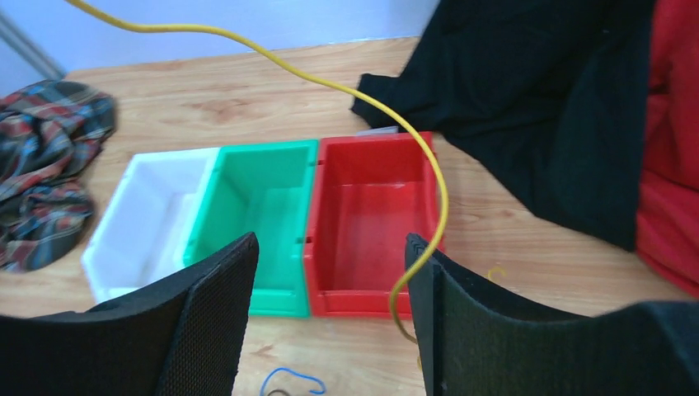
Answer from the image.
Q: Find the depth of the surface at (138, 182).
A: It's 43.1 centimeters away.
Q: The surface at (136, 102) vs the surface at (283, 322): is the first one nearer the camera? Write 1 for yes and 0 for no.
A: 0
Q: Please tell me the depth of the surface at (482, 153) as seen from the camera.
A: About 41.9 centimeters from the camera.
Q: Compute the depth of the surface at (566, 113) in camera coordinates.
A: Estimated at 34.0 centimeters.
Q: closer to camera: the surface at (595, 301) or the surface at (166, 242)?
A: The surface at (595, 301) sits closer.
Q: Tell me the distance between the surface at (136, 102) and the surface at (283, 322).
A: I get 51.6 centimeters.
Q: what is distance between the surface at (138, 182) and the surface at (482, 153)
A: About 41.8 centimeters apart.
